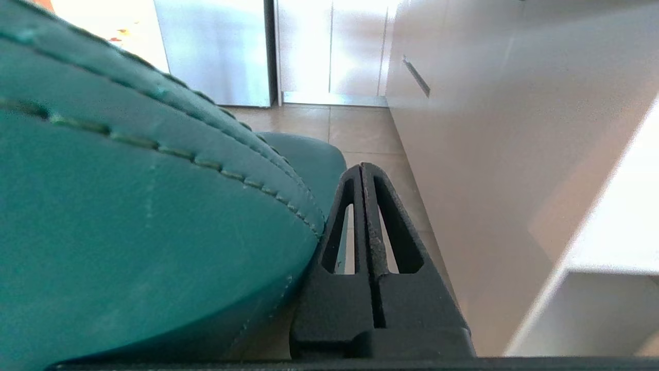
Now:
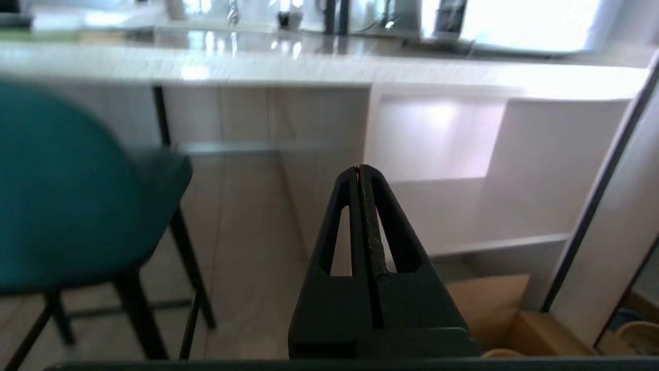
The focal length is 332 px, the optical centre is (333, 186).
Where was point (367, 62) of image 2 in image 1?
out of view
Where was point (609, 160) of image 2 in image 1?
out of view
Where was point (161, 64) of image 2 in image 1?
out of view
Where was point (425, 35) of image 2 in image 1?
out of view
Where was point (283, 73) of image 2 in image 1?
out of view
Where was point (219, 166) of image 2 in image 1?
[325, 119]
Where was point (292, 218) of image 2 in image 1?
[406, 185]
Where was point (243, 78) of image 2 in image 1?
out of view
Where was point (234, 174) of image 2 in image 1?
[341, 130]
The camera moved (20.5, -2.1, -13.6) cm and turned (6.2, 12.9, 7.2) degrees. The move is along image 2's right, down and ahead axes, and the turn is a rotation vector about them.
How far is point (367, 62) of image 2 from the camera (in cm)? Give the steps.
In image 1: out of view, so can't triangulate
Depth: about 49.5 cm
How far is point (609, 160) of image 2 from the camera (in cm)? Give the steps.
In image 1: out of view, so can't triangulate
Depth: about 74.1 cm
